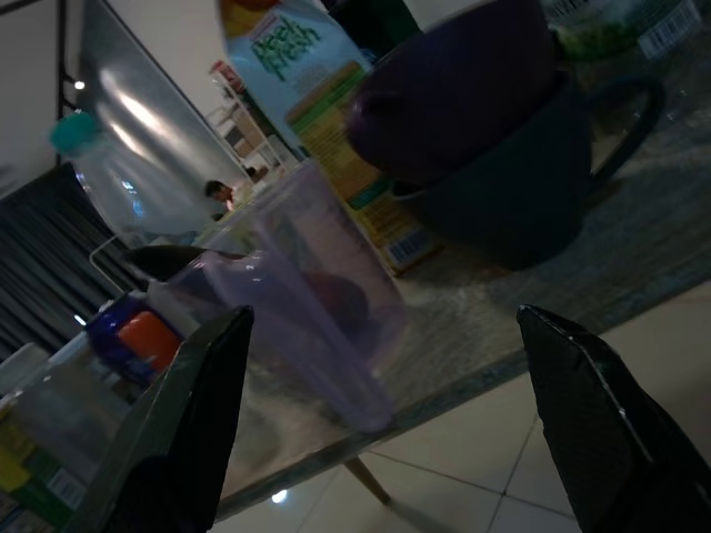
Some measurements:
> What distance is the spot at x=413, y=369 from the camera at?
227 mm or so.
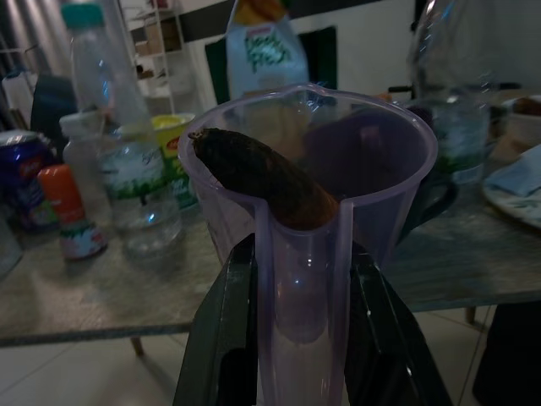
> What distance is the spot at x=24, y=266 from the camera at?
348 mm or so.
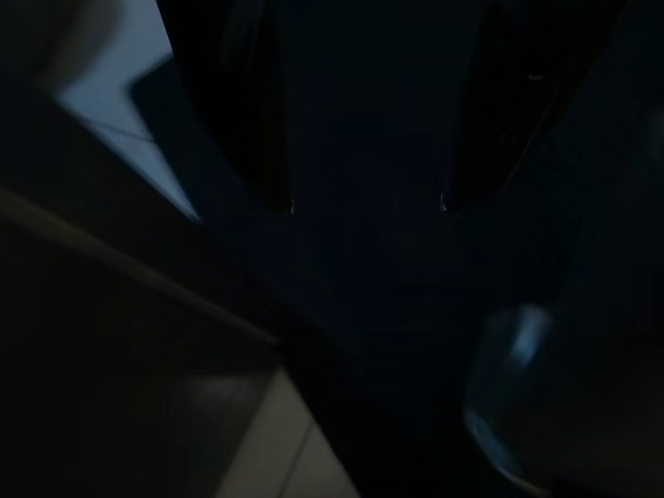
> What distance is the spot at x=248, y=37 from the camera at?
66 mm or so.
